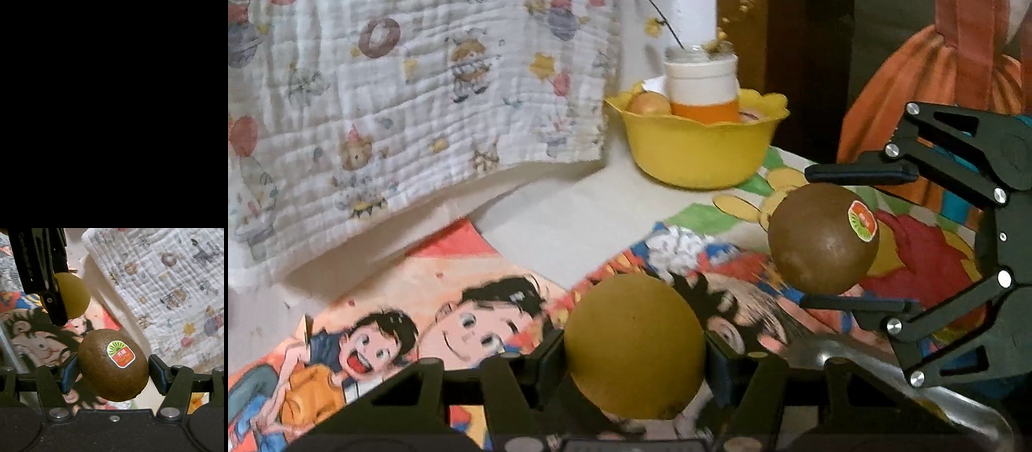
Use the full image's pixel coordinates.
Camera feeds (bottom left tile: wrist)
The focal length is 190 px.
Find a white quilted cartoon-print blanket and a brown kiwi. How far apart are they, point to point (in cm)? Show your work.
White quilted cartoon-print blanket: at (201, 239), depth ≈ 38.8 cm
Brown kiwi: at (112, 366), depth ≈ 12.0 cm
Difference across the image ≈ 29.1 cm
Depth difference = 38.8 − 12.0 = 26.8 cm
Straight-line distance = √(difference across the image² + depth difference²) = √(29.1² + 26.8²) = 39.6 cm
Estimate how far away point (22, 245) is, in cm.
11.8
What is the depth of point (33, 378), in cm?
8.8
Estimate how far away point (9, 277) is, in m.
0.28
